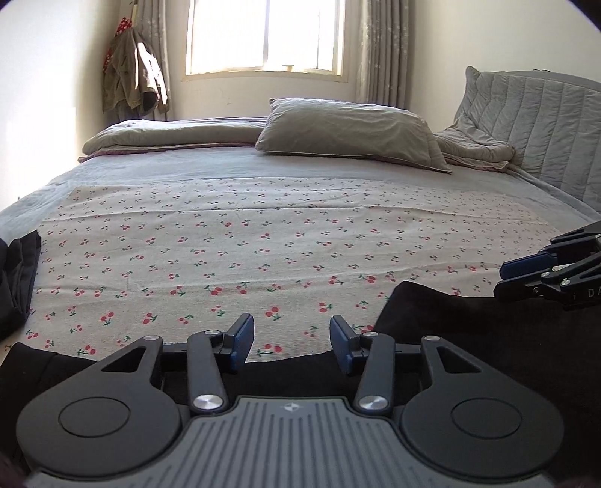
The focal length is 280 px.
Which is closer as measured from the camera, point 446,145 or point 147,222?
point 147,222

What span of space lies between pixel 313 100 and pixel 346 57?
1681 millimetres

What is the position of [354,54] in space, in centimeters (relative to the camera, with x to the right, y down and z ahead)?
(58.3, -187.4, 203.6)

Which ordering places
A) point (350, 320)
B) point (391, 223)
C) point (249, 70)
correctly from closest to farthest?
point (350, 320) → point (391, 223) → point (249, 70)

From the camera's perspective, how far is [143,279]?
0.895 feet

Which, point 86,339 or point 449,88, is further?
point 449,88

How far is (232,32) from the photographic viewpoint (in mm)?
1868

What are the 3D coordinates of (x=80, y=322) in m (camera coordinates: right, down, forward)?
(-0.201, 0.062, 0.207)

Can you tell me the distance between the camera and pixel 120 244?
0.332 metres

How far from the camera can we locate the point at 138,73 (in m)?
1.557

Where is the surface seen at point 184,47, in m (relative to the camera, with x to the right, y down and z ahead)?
(-0.931, -1.846, 1.803)

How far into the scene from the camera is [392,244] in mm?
363

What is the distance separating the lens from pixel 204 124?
3.404ft

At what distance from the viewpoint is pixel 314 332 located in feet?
0.734

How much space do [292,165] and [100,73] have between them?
2.150 metres

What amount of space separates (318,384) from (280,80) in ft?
8.419

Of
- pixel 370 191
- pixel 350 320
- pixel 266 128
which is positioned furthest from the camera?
pixel 266 128

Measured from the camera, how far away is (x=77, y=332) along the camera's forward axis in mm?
196

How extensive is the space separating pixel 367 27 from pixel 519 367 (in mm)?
2705

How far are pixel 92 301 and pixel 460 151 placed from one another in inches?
55.22

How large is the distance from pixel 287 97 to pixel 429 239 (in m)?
2.314

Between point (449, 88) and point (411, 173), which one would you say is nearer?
point (411, 173)

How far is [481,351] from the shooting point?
182mm
